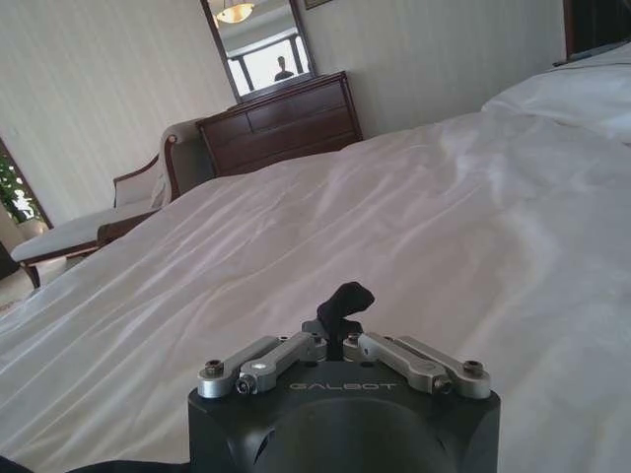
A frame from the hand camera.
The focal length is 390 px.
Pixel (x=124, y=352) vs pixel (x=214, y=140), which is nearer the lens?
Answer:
pixel (x=124, y=352)
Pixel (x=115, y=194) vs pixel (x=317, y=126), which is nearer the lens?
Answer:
pixel (x=317, y=126)
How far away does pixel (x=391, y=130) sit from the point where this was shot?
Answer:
About 10.4 feet from the camera.
